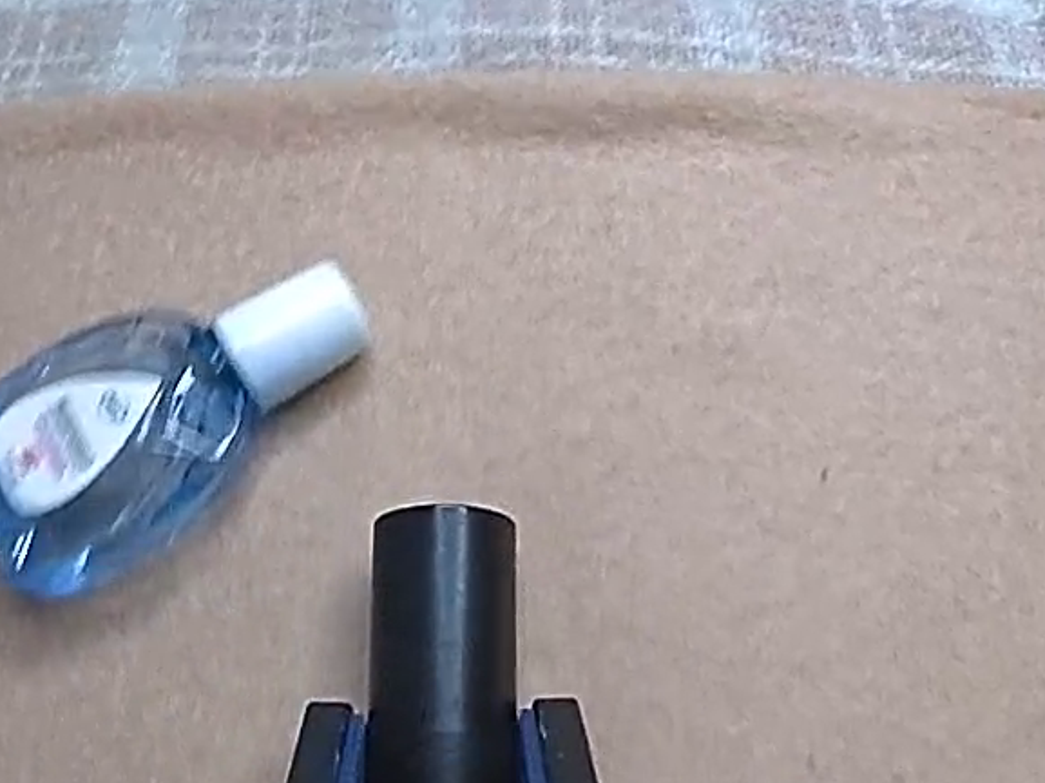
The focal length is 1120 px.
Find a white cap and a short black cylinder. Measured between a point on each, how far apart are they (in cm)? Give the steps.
White cap: pixel (287, 338), depth ~ 14.1 cm
Short black cylinder: pixel (437, 738), depth ~ 11.3 cm
Gap across the image ~ 4.8 cm
Depth gap = 14.1 - 11.3 = 2.8 cm
Total distance = sqrt(gap across the image**2 + depth gap**2) = sqrt(4.8**2 + 2.8**2) = 5.6 cm
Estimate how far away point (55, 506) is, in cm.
12.9
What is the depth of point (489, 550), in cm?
12.3
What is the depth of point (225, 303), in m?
0.155
